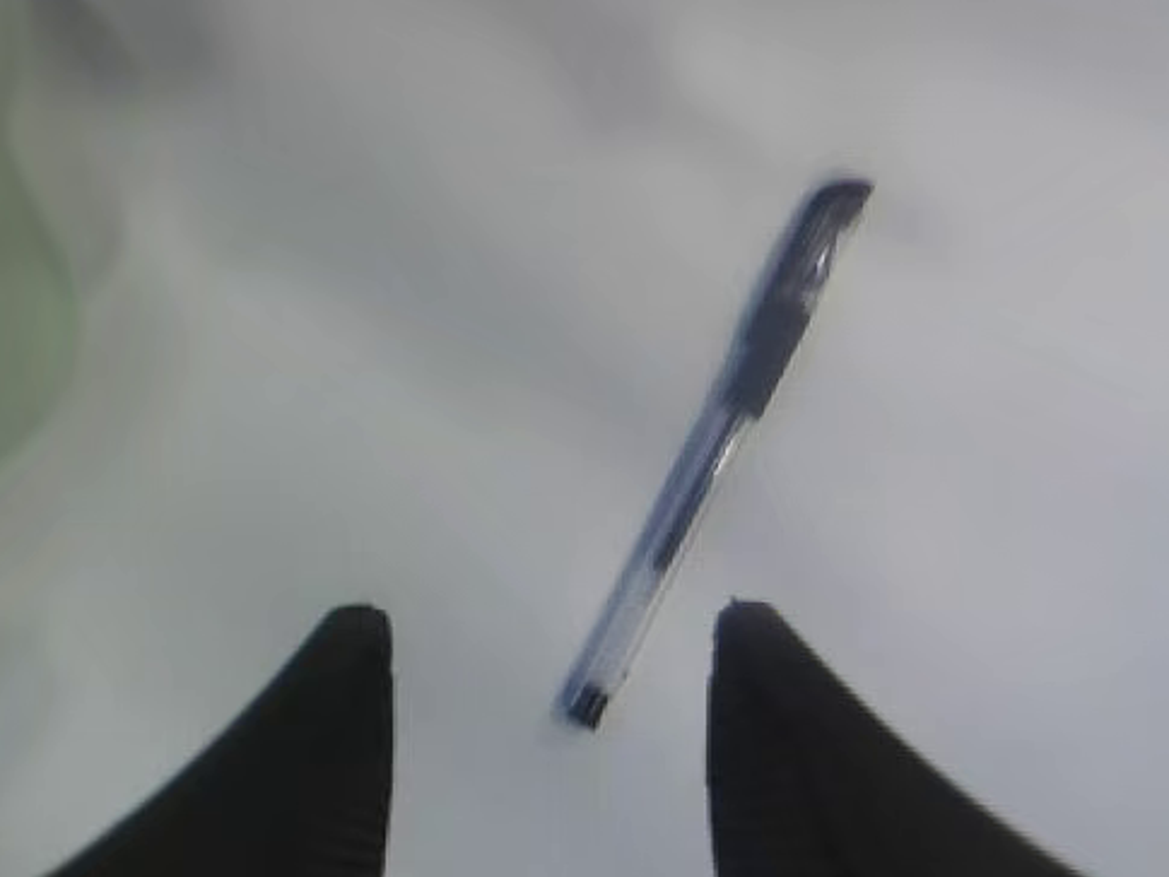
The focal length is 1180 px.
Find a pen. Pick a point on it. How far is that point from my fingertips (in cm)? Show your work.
Where the fingertips would meet: at (554, 689), depth ≈ 12.0 cm
Pen: at (767, 333), depth ≈ 29.8 cm
Forward = object depth - fingertip depth = 29.8 - 12.0 = 17.8 cm
Right of the fingertips ≈ 5.7 cm
Down from the fingertips ≈ -4.3 cm
Total distance = √(forward² + right² + down²) = √(17.8² + 5.7² + (-4.3)²) = 19.2 cm
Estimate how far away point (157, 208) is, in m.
0.286
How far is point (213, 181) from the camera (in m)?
0.289
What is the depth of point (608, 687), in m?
0.277
